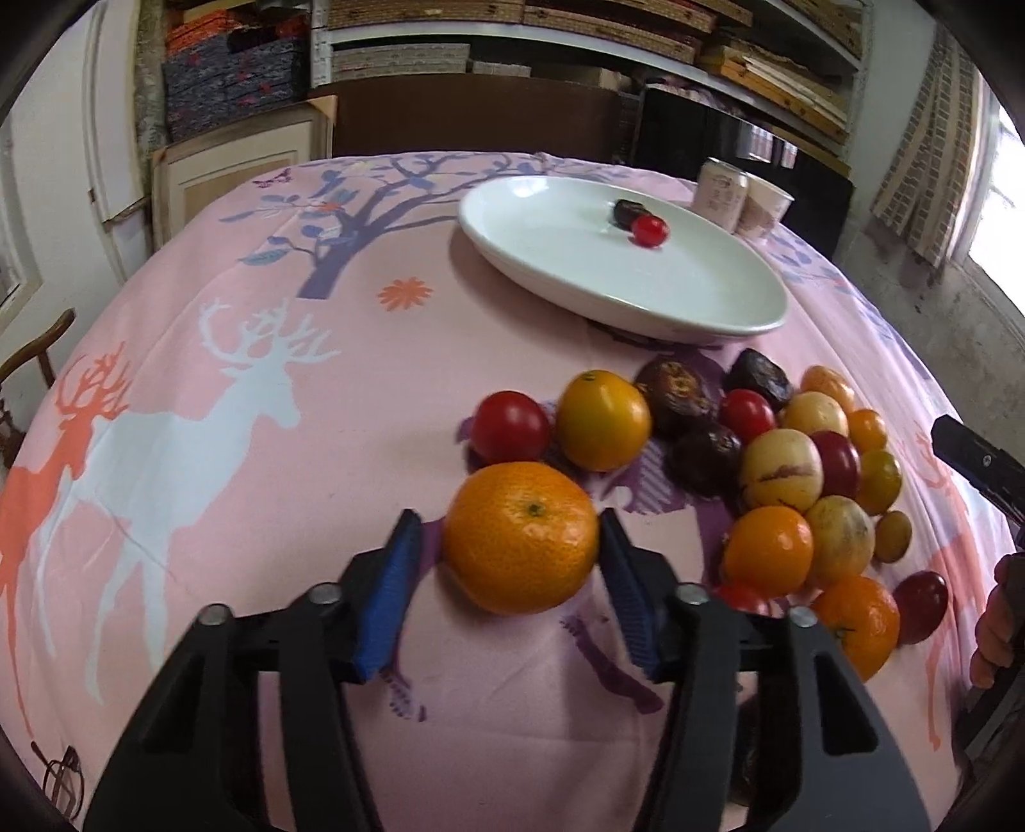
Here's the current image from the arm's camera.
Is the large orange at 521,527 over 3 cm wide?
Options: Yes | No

Yes

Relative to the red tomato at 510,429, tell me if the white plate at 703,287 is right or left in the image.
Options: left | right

right

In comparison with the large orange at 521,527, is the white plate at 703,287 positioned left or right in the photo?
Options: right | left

right

